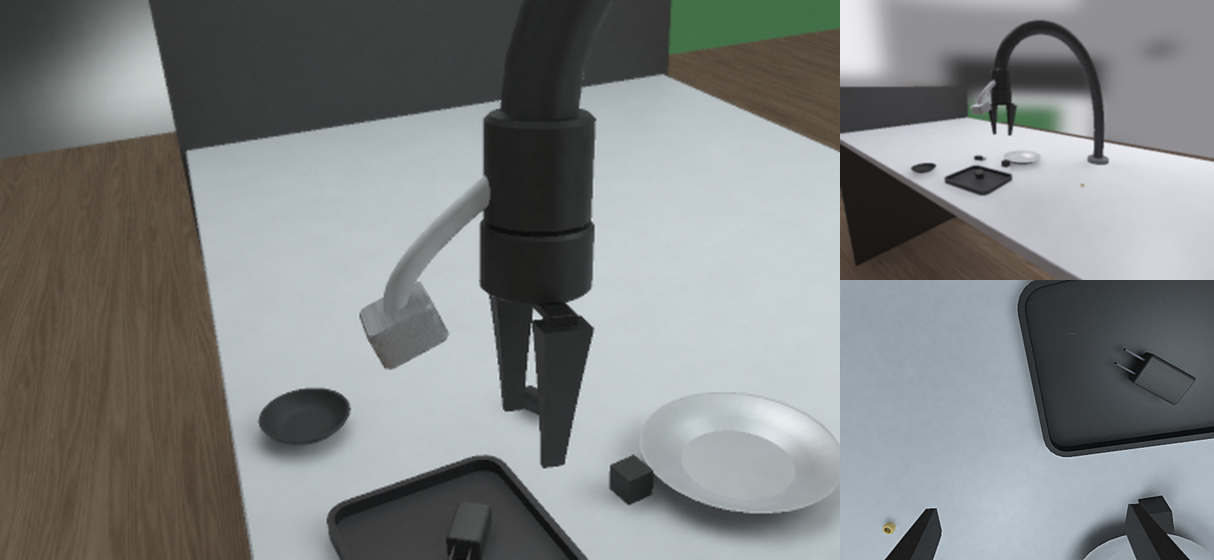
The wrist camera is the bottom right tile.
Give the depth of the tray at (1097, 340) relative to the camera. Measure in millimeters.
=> 220 mm
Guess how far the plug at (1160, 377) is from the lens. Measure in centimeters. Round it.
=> 21 cm
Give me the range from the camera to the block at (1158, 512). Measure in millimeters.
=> 249 mm
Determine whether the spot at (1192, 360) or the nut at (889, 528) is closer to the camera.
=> the spot at (1192, 360)
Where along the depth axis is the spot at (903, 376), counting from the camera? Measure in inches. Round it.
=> 10 in
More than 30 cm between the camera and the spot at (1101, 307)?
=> no
